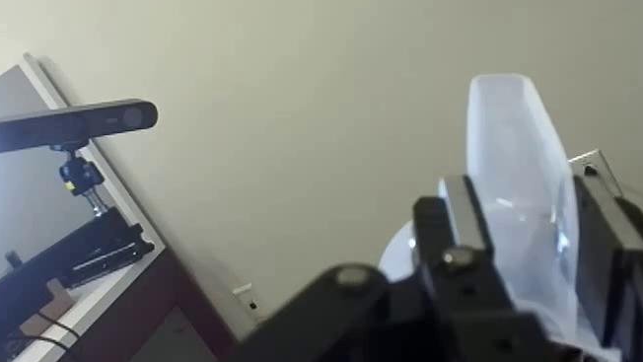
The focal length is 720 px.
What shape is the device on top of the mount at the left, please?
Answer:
It is a long bar with a rounded end.
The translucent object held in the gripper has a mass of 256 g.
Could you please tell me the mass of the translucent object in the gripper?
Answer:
The translucent object has a mass of 256 g.
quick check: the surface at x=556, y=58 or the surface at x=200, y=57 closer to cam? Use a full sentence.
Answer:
Comparing the surface at x=556, y=58 and the surface at x=200, y=57, the smaller distance from the camera belongs to the surface at x=556, y=58.
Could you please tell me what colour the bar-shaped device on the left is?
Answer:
Dark grey or black
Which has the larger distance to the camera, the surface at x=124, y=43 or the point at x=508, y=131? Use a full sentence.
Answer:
In this photo, of the surface at x=124, y=43 and the point at x=508, y=131, the more distant one is the surface at x=124, y=43.
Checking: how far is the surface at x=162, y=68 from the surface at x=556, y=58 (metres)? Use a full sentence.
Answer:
Taking depth into account, the surface at x=162, y=68 and the surface at x=556, y=58 are 0.94m apart.
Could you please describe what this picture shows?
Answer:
A dark gripper holds a translucent whitish object in front of a plain wall, with a bar-shaped device on a mount off to the left.
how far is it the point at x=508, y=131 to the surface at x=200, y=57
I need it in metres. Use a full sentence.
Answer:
Measured in 3D, the distance from the point at x=508, y=131 to the surface at x=200, y=57 is 1.63m.
